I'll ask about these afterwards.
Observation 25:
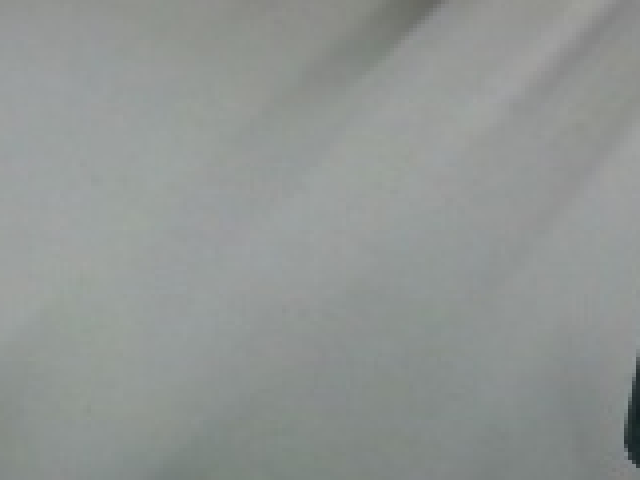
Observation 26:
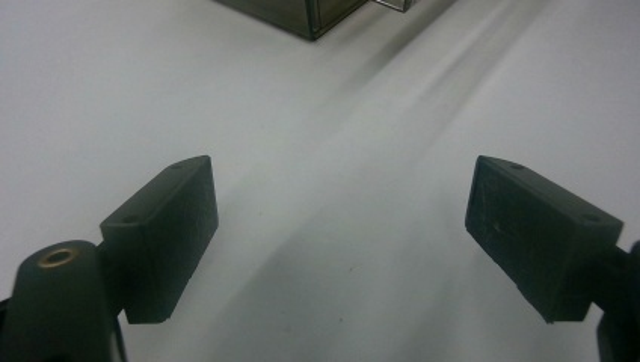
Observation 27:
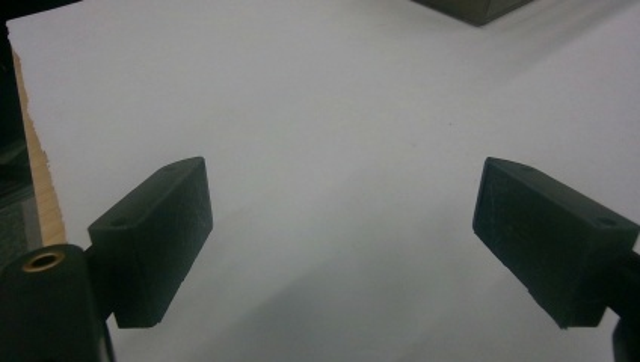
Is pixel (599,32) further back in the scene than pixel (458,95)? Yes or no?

Yes.

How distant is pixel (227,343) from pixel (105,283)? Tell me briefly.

Around 0.057 meters.

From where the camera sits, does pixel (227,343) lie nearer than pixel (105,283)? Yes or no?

No.

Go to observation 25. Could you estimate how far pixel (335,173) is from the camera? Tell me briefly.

It's 0.152 meters away.

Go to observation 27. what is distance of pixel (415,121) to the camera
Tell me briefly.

Close to 0.175 meters.

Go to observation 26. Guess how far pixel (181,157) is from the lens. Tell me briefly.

It's about 0.149 meters away.

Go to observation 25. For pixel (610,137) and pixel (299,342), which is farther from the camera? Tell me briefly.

Pixel (610,137) is further away.

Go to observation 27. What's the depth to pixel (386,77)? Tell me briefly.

Looks like 0.203 meters.

